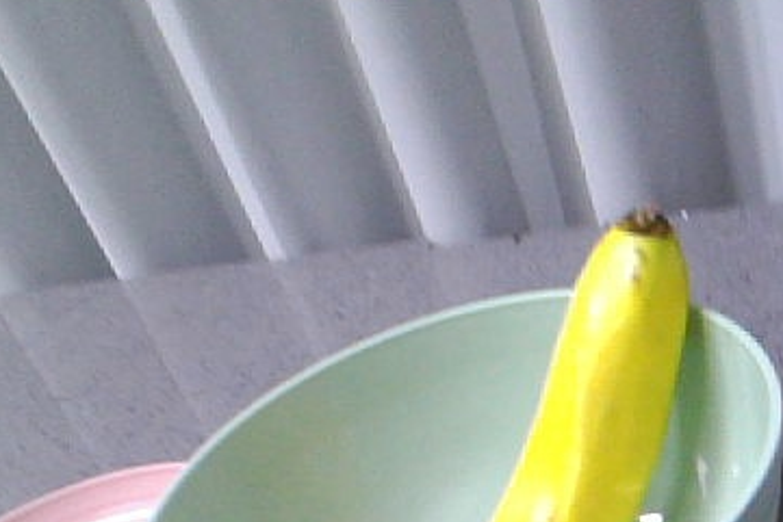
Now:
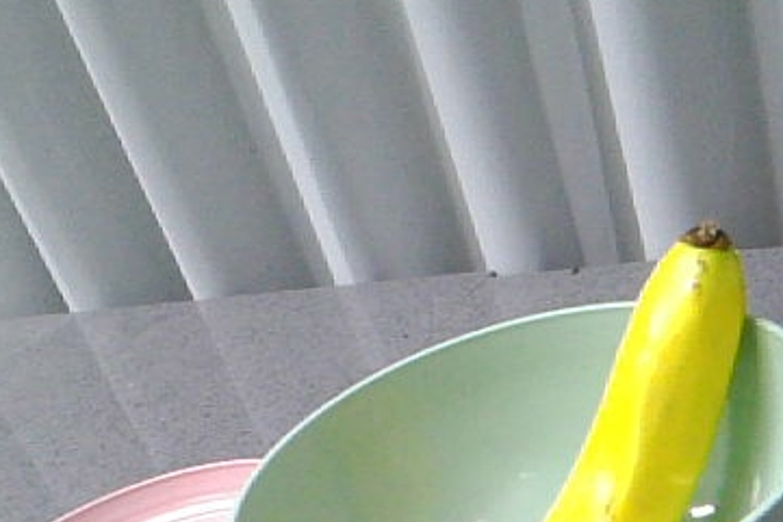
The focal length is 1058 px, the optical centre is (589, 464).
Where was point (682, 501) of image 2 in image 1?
[630, 510]
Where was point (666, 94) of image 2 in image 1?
[605, 49]
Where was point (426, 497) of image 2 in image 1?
[359, 508]
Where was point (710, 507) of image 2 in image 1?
[659, 517]
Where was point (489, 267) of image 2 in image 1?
[427, 237]
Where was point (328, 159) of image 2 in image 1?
[250, 125]
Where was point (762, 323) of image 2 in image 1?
[708, 314]
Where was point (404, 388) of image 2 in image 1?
[329, 393]
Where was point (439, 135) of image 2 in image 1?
[366, 97]
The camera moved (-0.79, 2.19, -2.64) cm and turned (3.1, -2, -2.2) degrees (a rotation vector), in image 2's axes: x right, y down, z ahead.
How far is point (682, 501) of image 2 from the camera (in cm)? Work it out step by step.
Match in image 1: (630, 510)
Lens distortion: small
Without the rotation = (630, 510) rotated by (-3.1, 2, 2.2) degrees = (664, 570)
Disparity in y = 570 - 501 = 69 px
Pixels from centre = 570 - 464 = 106 px
Depth = (focal length * move down - pixels from centre * move ahead) / disparity = (1058 * 2.19 - 106 * (-2.64)) / 69 = (2317.02 - (-279.84)) / 69 = 2596.86 / 69 = 37.6 cm
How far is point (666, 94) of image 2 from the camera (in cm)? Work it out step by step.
Match in image 1: (605, 49)
Lens distortion: small
Without the rotation = (605, 49) rotated by (-3.1, 2, 2.2) degrees = (656, 115)
Disparity in y = 115 - 94 = 21 px
Pixels from centre = 115 - 464 = -349 px
Depth = (focal length * move down - pixels from centre * move ahead) / disparity = (1058 * 2.19 - (-349) * (-2.64)) / 21 = (2317.02 - 921.36) / 21 = 1395.66 / 21 = 66.5 cm
